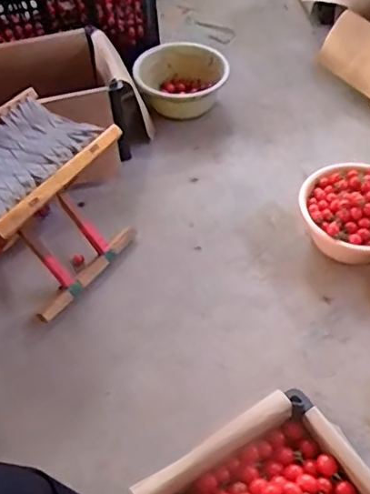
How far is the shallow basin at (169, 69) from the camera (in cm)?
152.6
